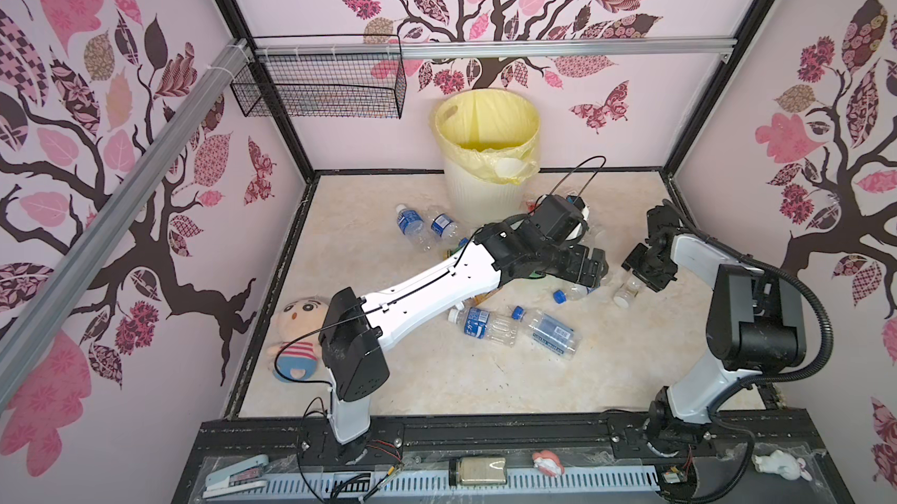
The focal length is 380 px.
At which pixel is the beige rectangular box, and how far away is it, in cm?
(471, 469), 69.0 cm
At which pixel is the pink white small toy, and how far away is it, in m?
(547, 463), 0.684 m
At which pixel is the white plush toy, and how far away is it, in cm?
(779, 463), 70.3 cm
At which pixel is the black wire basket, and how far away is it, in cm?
(291, 75), 96.0 cm
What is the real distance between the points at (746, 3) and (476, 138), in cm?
72.5
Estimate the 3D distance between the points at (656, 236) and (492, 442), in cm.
52.3
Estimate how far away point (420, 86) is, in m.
1.05
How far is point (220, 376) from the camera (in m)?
0.84
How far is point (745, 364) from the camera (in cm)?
49.8
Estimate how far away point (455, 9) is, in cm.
88.9
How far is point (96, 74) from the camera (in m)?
0.57
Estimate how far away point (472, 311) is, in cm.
86.9
